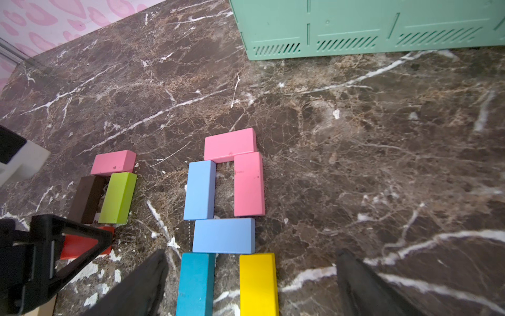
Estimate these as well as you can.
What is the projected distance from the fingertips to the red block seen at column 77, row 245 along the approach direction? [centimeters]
The red block seen at column 77, row 245 is 8.4 cm ahead.
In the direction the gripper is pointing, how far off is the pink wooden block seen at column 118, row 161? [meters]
0.153 m in the pointing direction.
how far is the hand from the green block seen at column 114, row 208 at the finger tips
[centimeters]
That's about 21.1 cm.
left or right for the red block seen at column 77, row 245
My answer: left.
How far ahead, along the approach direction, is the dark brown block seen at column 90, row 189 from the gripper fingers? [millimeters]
About 136 mm, forward only.
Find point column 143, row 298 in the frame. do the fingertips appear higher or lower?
The fingertips are higher in the frame.
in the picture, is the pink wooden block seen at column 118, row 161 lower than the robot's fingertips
No.
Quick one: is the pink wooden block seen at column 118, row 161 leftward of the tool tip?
yes
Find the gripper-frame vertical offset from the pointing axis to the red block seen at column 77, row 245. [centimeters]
The up/down offset of the red block seen at column 77, row 245 from the tool axis, in the gripper frame, is 9.6 cm down.
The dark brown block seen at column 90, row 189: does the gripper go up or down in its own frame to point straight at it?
In the gripper's own frame, pointing straight at the dark brown block seen at column 90, row 189 requires the gripper to move down.
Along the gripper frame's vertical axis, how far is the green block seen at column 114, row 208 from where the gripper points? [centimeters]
The up/down move of the end effector in its own frame that lines it up with the green block seen at column 114, row 208 is 6.3 cm down.
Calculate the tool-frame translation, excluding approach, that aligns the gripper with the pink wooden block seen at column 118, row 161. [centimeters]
Go 18.5 cm to the left and 2.5 cm down.
